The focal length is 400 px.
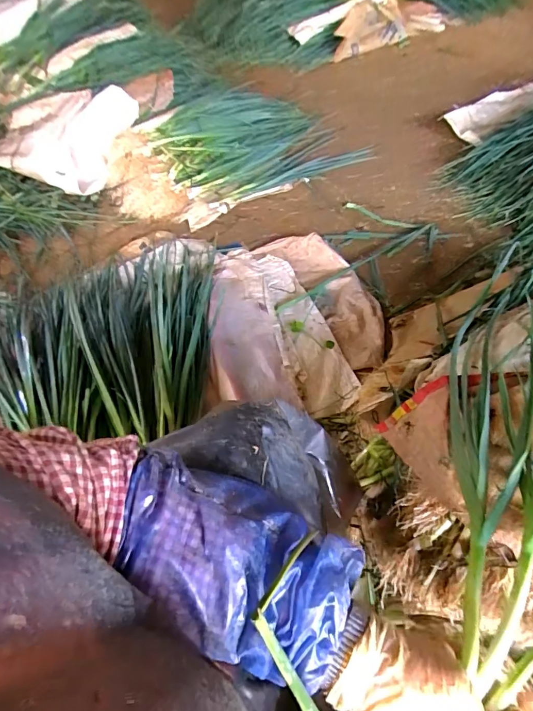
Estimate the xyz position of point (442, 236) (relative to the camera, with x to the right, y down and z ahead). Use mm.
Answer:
(504, -341, 1148)

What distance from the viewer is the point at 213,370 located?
917mm

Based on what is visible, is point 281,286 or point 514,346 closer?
point 514,346

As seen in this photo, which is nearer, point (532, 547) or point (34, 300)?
point (532, 547)

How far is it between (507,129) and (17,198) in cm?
164.0

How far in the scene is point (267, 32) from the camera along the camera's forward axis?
2041mm

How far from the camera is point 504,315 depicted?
0.722 m

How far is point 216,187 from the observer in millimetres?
1448

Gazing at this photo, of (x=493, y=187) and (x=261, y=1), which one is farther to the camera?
(x=261, y=1)

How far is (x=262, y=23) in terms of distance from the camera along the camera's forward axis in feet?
6.717

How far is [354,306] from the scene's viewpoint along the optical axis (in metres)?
1.010

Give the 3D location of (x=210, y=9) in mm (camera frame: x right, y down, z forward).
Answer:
(-257, -1585, 1883)

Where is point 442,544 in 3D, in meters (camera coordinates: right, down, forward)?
(0.217, 0.233, 0.484)

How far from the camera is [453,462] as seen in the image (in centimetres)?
52.5

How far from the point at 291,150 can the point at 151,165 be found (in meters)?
0.523

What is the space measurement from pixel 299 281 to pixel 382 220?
1.196 feet

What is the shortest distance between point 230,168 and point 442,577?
1.424 metres

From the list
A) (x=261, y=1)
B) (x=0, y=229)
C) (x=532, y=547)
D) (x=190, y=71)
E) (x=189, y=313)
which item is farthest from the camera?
(x=261, y=1)

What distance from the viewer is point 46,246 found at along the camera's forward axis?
51.60 inches

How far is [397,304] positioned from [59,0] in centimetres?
188.5

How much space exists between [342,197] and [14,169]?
1.123m

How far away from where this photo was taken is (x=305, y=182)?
4.573ft

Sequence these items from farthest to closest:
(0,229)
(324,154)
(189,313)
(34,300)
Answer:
(324,154) > (0,229) > (34,300) > (189,313)
